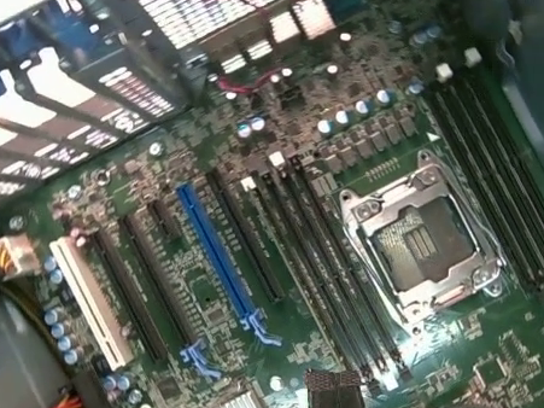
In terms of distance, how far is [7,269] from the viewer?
28.4 centimetres

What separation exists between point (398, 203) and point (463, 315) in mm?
82

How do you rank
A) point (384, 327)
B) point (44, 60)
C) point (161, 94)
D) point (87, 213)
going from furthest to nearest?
point (87, 213) > point (384, 327) > point (161, 94) > point (44, 60)

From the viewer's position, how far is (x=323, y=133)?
0.298m

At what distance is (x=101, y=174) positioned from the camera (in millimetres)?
311

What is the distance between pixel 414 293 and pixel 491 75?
5.82 inches

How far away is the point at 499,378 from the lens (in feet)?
0.937

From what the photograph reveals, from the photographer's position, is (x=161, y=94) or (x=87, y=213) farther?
(x=87, y=213)

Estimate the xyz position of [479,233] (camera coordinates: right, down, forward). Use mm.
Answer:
(130, 19, 288)

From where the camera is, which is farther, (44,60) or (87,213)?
(87,213)

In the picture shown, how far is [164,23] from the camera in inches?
9.28

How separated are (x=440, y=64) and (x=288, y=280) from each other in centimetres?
16.7

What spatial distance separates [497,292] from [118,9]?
0.260 metres

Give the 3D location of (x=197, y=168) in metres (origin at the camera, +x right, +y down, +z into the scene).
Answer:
(-0.047, -0.022, 0.306)

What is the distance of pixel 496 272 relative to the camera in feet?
0.933

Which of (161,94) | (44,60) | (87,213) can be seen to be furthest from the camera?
(87,213)

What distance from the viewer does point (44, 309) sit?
31.1 cm

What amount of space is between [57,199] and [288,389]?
0.622 feet

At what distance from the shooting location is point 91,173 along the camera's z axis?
31.2 cm

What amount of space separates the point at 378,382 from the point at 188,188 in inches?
6.53

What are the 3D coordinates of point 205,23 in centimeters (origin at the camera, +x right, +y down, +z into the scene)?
(-3.5, -9.6, 25.6)

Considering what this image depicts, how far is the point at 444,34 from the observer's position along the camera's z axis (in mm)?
295

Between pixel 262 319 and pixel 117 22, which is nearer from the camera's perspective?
pixel 117 22
